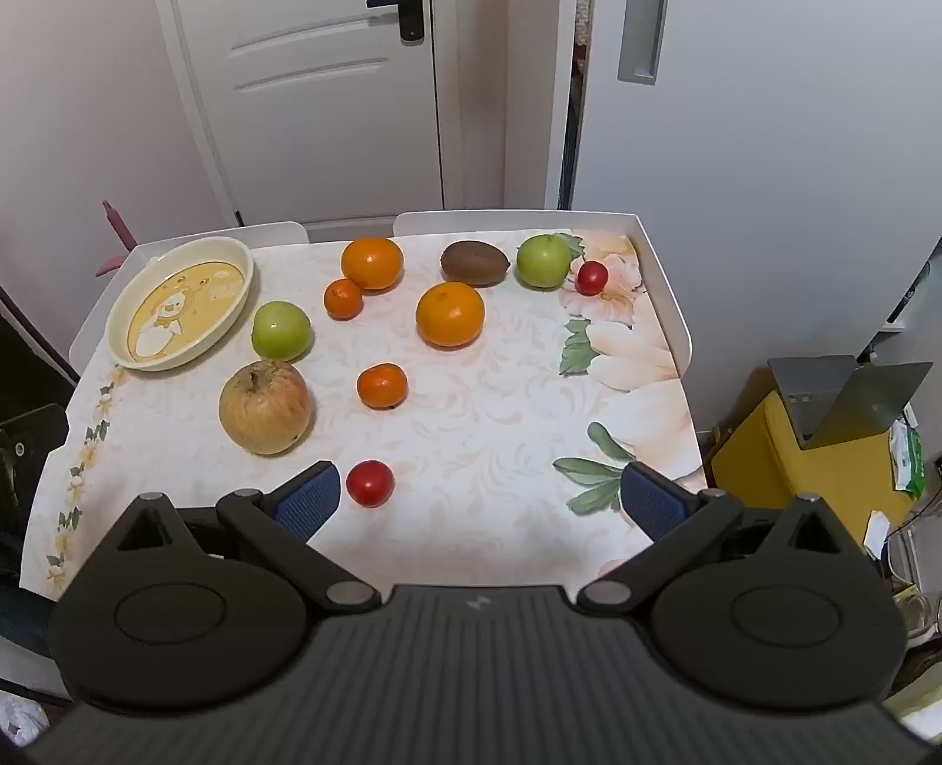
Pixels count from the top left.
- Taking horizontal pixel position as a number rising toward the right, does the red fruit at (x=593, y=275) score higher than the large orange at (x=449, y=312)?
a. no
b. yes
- b.
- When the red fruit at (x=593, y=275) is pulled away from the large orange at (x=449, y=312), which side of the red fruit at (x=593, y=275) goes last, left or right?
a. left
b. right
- a.
